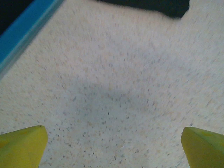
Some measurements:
Input: Determine the lateral and vertical displacement of the end effector required to align it with the blue rail near (24, 35) in the gripper's own frame. (Unit: cm) Answer in a sentence.
Output: The in-plane displacement between the gripper axis and the blue rail near (24, 35) amounts to 18.1 centimetres left and 3.7 centimetres up.
Input: The blue rail near (24, 35): how far in front of the fingers, along the direction the hand points (cm)? Answer in a sentence.
Output: Only counting the approach direction, the blue rail near (24, 35) is forward of the fingertip plane by 21.5 centimetres.
